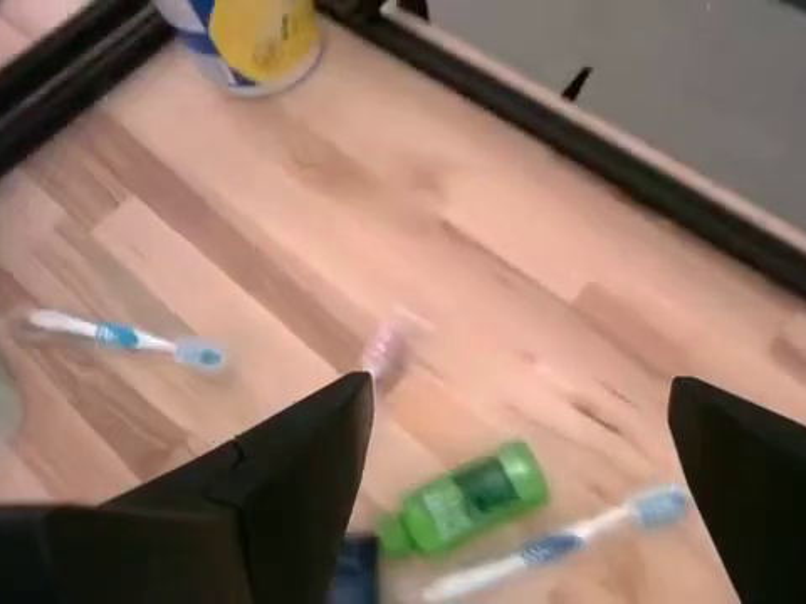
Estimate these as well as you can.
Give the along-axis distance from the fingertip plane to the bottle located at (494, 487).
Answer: approximately 14.9cm
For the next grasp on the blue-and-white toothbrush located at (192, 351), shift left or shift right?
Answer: left
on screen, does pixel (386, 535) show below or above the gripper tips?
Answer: below
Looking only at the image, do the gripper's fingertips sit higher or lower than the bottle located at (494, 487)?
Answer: higher
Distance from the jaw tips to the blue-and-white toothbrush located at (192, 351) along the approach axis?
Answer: approximately 23.2cm
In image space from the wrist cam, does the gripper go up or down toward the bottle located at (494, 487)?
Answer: down
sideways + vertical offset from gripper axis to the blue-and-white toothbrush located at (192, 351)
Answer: left 19.7cm and down 10.1cm
